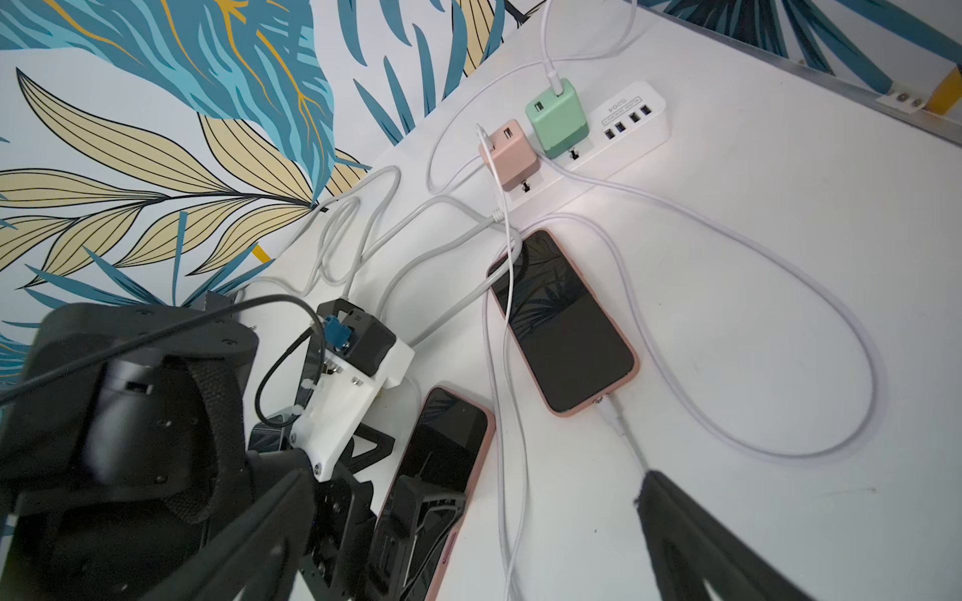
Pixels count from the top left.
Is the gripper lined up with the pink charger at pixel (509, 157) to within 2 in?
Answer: No
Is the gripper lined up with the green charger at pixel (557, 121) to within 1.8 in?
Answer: No
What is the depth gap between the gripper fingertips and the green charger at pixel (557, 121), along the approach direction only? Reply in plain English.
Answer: The forward distance from the fingertips along the tool axis to the green charger at pixel (557, 121) is 25.4 cm.
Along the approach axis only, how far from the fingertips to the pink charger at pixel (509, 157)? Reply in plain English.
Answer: Counting only the direction the gripper points, the pink charger at pixel (509, 157) is ahead of the jaw tips by 25.5 cm.
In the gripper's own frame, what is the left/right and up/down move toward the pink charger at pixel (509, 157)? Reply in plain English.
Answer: In the tool frame, pointing the fingers straight at the pink charger at pixel (509, 157) calls for a shift of 2.9 cm to the right and 5.7 cm up.
